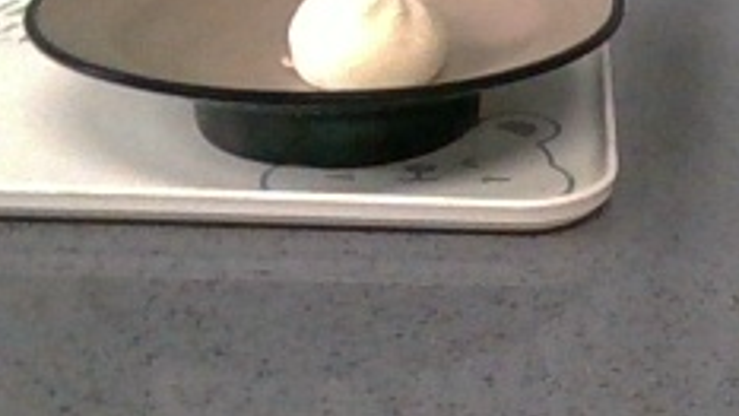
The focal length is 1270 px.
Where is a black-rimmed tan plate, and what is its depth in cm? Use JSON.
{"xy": [176, 17], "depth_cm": 52.6}
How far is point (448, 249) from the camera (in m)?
0.421
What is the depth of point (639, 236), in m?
0.434
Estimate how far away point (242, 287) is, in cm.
39.7
